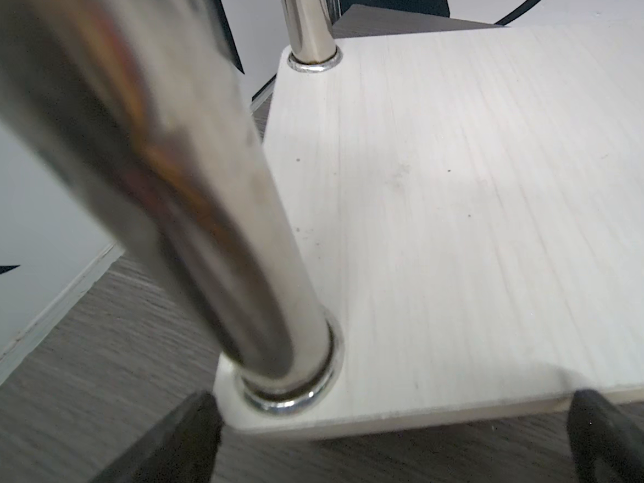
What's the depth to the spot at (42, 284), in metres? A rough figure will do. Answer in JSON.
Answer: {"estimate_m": 0.28}
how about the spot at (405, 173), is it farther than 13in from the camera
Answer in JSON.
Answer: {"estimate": false}
